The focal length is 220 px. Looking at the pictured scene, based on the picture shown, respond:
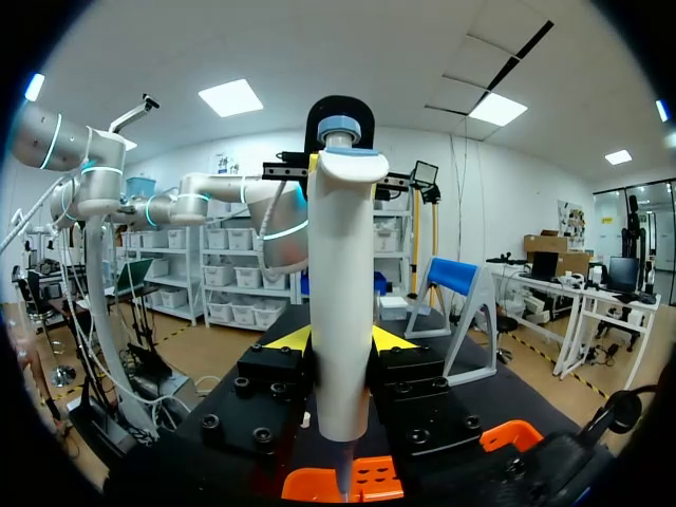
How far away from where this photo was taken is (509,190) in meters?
2.65

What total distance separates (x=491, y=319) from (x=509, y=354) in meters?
1.99

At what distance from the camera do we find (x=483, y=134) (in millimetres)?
2461

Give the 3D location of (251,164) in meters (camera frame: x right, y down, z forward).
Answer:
(-1.248, -1.140, 2.741)

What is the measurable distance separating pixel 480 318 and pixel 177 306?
398.9cm

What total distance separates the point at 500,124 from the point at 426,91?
121.3cm

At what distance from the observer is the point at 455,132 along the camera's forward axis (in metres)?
2.58

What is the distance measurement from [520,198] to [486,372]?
352.4 cm

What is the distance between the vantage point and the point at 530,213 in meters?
2.64

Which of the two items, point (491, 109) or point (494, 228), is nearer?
point (491, 109)

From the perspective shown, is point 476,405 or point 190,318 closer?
point 476,405

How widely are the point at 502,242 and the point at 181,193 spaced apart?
3567mm

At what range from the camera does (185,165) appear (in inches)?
108.84

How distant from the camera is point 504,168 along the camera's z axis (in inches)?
104.19

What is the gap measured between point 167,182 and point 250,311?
2.70m

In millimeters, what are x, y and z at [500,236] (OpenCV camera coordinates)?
(2303, -162, 2671)

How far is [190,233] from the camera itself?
90.43 inches

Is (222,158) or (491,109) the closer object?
(491,109)

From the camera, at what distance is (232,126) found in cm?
246.8

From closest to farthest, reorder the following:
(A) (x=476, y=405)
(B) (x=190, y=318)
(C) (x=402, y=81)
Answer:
(A) (x=476, y=405)
(C) (x=402, y=81)
(B) (x=190, y=318)

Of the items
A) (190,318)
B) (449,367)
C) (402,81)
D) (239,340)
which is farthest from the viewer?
(190,318)

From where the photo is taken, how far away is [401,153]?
2688mm

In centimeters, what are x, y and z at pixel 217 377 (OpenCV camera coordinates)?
(-99.4, 103.3, 133.6)
